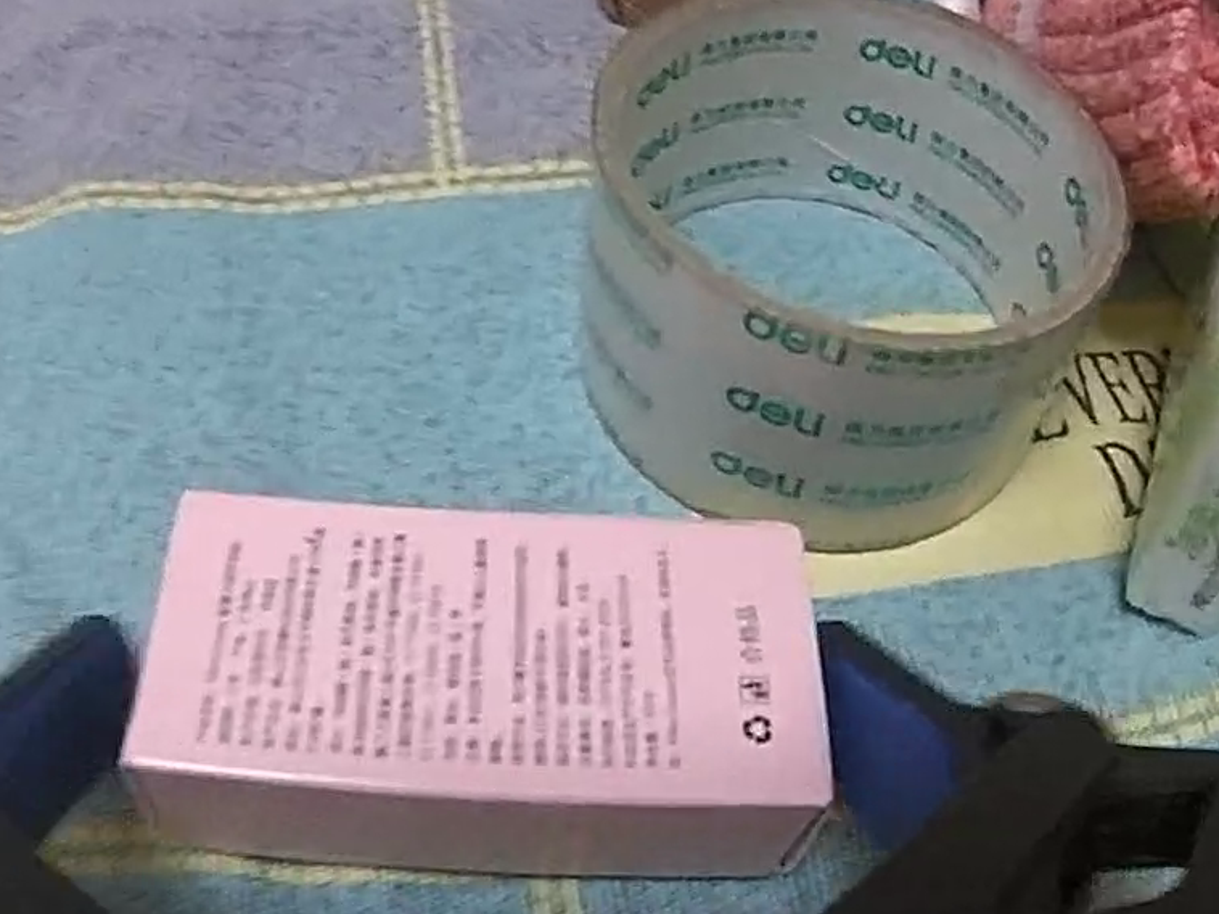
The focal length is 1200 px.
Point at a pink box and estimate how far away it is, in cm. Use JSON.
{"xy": [484, 686], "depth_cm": 12.2}
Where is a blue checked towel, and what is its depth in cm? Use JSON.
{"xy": [0, 73], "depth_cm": 24.8}
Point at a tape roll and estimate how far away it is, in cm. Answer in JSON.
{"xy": [854, 266], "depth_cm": 21.0}
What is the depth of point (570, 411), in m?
0.190
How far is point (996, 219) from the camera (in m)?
0.193
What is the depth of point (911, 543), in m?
0.172
